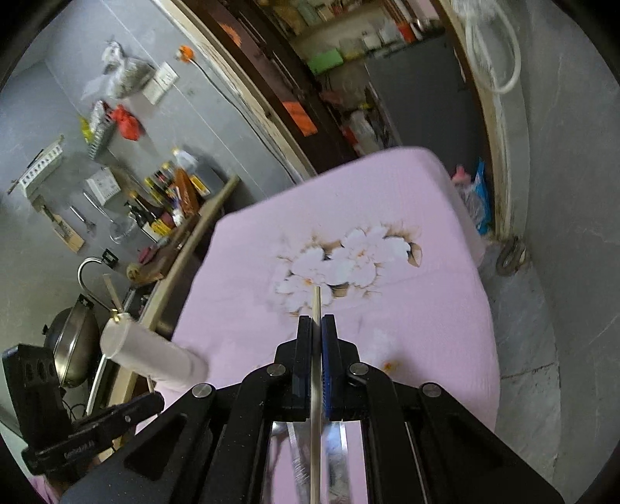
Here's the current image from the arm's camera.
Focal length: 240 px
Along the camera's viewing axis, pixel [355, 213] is 12.8 in out.
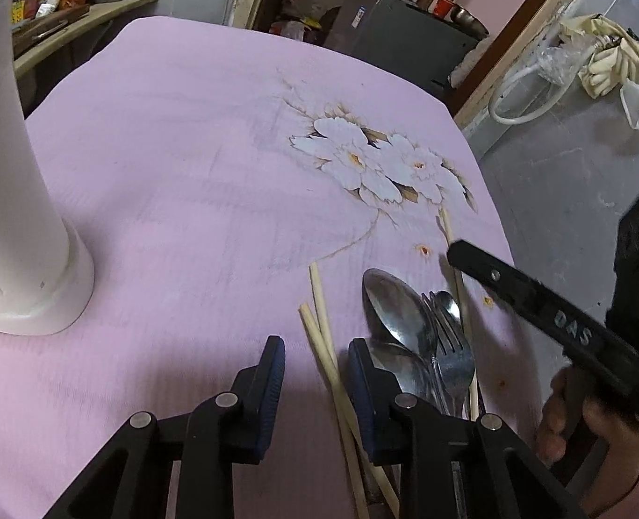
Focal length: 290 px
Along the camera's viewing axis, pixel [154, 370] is 3.9 in out.
